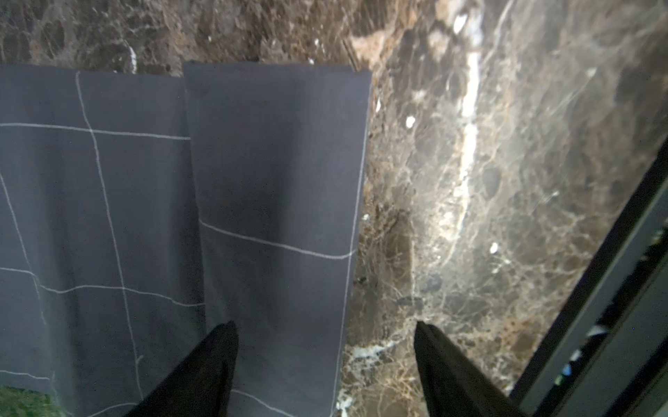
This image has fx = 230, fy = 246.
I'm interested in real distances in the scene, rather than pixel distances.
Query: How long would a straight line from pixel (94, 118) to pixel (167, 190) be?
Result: 54 millimetres
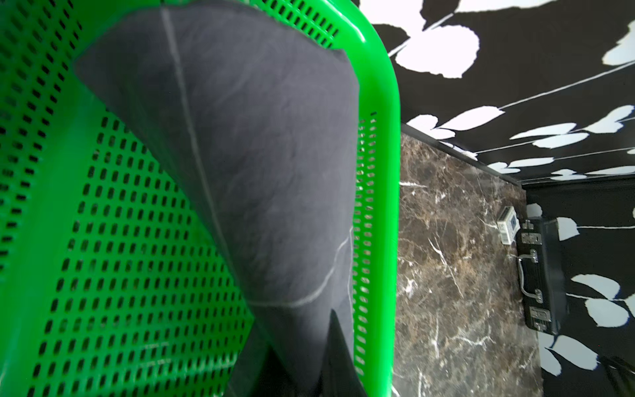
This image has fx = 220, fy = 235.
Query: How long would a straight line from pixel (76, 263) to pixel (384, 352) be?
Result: 224 millimetres
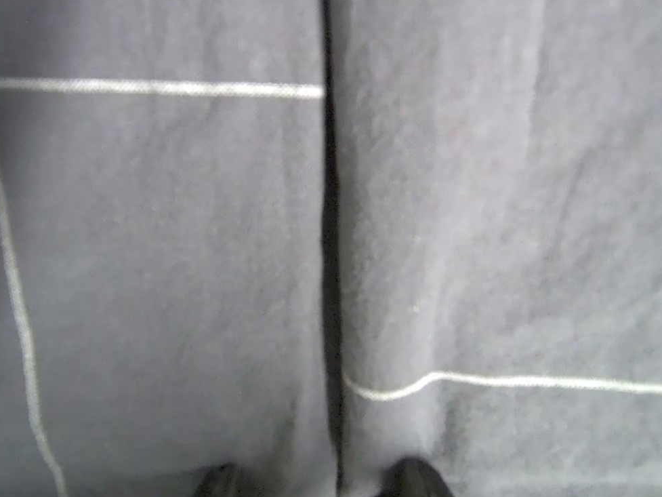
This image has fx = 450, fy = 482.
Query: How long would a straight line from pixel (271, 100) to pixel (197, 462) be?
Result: 68 millimetres
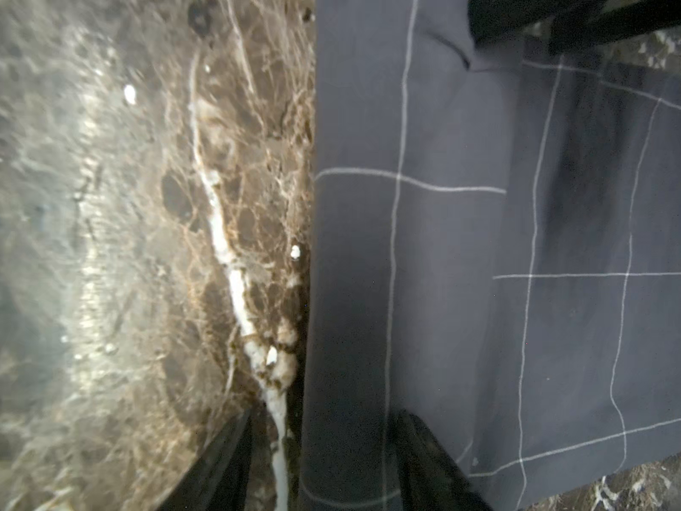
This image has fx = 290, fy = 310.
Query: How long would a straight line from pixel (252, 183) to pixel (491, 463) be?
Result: 158 millimetres
